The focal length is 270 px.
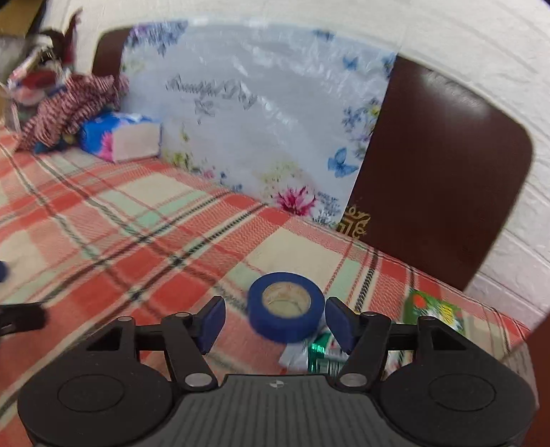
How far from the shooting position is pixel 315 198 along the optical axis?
33.6 cm

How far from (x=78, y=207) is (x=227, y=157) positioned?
0.701 feet

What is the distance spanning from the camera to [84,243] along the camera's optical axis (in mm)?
192

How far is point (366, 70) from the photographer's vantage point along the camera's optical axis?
10.08 inches

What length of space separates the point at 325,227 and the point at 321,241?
0.140 ft

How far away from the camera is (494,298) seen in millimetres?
290

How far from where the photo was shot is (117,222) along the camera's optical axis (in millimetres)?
230

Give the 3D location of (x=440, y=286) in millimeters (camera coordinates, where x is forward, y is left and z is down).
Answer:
(267, -200, 73)

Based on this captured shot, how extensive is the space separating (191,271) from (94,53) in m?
0.63

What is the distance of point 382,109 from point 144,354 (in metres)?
0.32

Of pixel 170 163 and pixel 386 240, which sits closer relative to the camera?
pixel 386 240

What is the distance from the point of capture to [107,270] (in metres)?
0.18

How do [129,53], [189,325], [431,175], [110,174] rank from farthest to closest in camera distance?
[129,53] > [110,174] > [431,175] > [189,325]

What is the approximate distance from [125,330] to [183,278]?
12.4cm

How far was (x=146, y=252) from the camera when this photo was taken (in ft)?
0.68

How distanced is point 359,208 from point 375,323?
9.77 inches

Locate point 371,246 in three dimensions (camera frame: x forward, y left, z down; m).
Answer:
(0.325, -0.126, 0.028)

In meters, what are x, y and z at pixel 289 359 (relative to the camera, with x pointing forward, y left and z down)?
(0.158, -0.010, 0.090)

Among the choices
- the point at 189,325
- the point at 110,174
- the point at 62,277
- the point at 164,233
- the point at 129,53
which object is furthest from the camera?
the point at 129,53

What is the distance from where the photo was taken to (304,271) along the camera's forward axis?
240 mm

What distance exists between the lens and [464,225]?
263mm

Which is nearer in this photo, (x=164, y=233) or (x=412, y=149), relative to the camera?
(x=164, y=233)

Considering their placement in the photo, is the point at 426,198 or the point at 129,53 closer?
the point at 426,198
